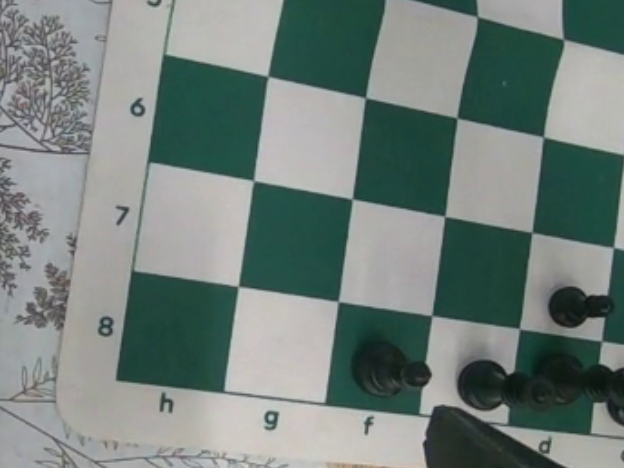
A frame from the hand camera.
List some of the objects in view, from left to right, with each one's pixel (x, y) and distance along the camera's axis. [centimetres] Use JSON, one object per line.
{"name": "black chess piece", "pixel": [380, 369], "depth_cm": 27.1}
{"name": "black chess piece", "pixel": [483, 385], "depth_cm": 28.0}
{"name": "black chess piece", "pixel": [570, 307], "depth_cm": 29.2}

